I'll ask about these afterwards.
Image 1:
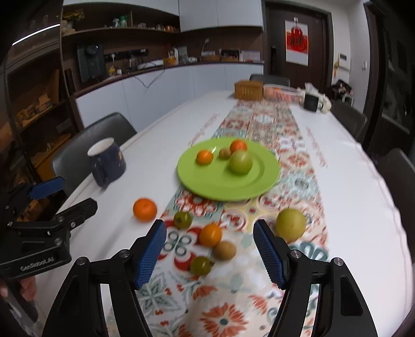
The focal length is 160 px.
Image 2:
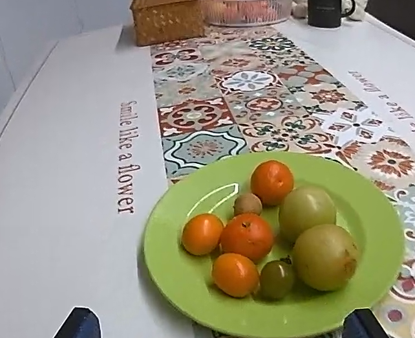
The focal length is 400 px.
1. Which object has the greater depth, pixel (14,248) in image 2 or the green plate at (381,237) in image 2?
Pixel (14,248) in image 2 is the farther one.
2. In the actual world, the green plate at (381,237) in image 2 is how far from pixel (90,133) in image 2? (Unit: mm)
I get 405mm.
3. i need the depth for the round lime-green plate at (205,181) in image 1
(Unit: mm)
It's 313mm away.
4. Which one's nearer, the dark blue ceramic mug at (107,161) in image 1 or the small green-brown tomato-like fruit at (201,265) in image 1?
The small green-brown tomato-like fruit is closest.
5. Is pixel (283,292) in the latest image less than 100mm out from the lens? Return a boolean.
False
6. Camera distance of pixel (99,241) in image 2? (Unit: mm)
360mm.
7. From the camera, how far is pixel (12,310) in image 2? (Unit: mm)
Close to 300mm.
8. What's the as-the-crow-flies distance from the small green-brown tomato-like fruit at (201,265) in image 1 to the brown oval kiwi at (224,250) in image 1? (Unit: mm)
Around 36mm, point to point.
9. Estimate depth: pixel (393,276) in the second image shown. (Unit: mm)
Its depth is about 263mm.
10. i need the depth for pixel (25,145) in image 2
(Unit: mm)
About 547mm from the camera.
